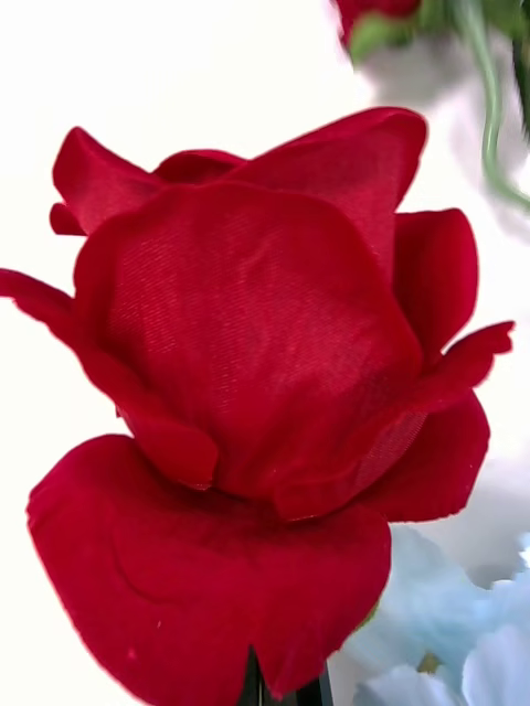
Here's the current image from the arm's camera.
Relative to the camera, the spot at (195, 15) sits at a depth of 7 inches.
The z-distance from the camera to the spot at (54, 25) is 7 inches.
The depth of the spot at (229, 15) is 7 inches.
In this image, the depth of the spot at (422, 183) is roughly 7 inches.
The estimated distance from the spot at (195, 15) to the spot at (426, 72) is 4 inches.
